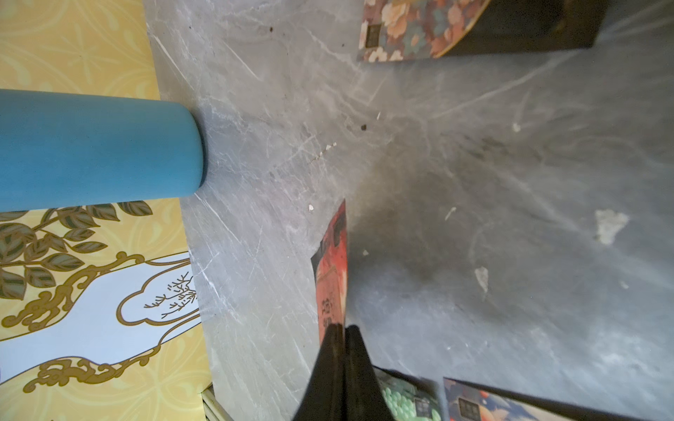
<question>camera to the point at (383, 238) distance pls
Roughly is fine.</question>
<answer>13 centimeters</answer>
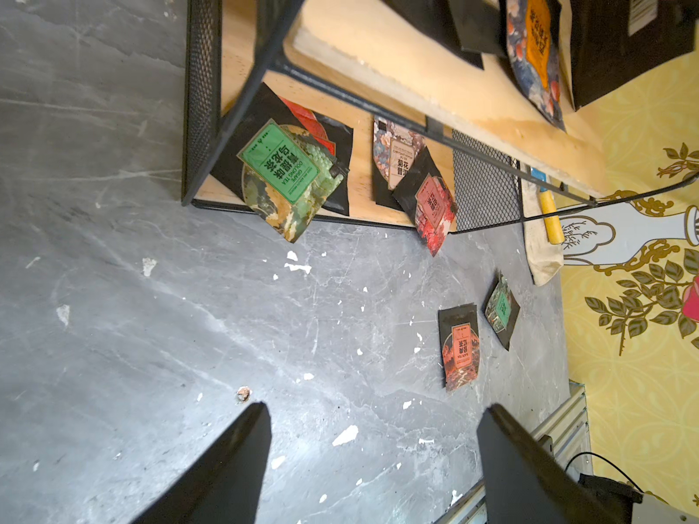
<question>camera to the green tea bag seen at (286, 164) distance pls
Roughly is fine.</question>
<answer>22 centimeters</answer>
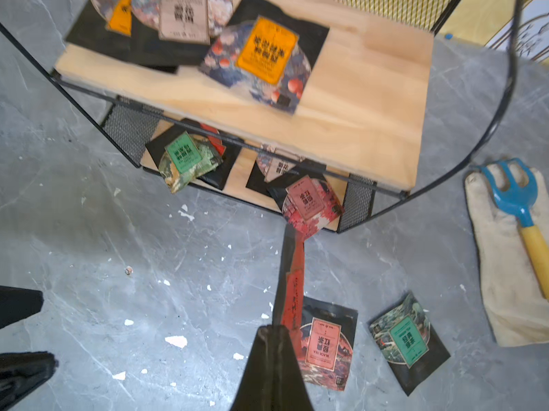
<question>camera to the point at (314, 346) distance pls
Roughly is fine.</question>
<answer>30 centimeters</answer>
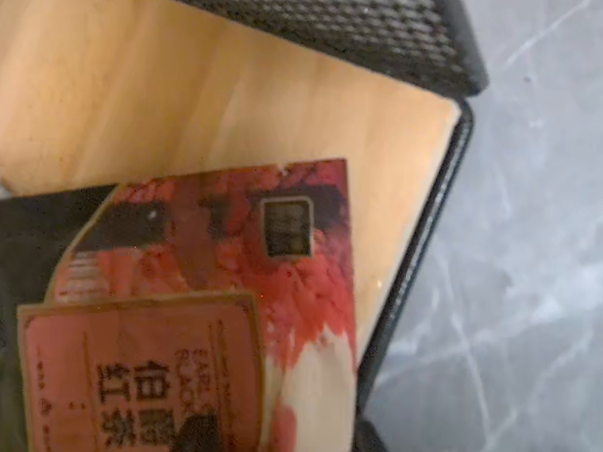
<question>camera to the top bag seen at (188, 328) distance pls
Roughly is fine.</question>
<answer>9 centimeters</answer>
